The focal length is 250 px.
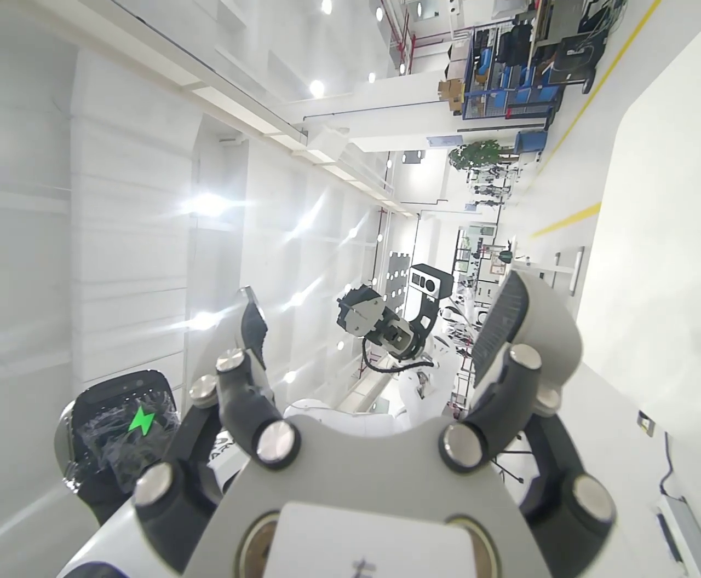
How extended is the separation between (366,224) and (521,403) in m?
7.446

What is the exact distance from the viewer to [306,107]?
434.6 centimetres

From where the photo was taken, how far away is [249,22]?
3.803m

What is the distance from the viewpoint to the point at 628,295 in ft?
1.360

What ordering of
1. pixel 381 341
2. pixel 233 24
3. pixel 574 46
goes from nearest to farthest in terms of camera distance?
pixel 381 341 < pixel 574 46 < pixel 233 24

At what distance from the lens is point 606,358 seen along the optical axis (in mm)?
438

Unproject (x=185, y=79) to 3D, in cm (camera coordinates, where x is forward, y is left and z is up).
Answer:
(278.2, 212.4, 217.6)

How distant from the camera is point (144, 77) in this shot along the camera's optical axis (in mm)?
2695

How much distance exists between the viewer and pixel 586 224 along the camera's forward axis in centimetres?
235.7

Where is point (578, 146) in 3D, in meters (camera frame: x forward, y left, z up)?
(2.924, -2.480, 1.486)

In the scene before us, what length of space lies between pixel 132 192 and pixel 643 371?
166.37 inches

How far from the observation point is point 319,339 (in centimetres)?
638.9

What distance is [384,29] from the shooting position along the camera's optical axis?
6.038 m

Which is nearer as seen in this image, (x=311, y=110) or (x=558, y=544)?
(x=558, y=544)

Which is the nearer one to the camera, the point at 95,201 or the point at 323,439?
the point at 323,439

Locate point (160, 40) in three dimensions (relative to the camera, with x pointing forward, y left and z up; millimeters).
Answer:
(2350, 2041, 2224)

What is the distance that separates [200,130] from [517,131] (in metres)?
5.316

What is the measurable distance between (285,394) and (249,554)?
635.8cm

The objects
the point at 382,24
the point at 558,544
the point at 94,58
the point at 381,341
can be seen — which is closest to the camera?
the point at 558,544

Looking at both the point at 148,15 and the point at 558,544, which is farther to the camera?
the point at 148,15

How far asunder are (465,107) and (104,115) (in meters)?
4.759

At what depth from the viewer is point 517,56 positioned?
3645mm

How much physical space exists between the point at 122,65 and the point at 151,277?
7.635 feet
